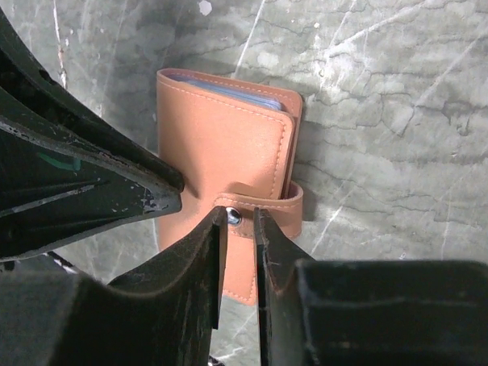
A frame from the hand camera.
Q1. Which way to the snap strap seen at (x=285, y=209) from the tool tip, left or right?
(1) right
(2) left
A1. 1

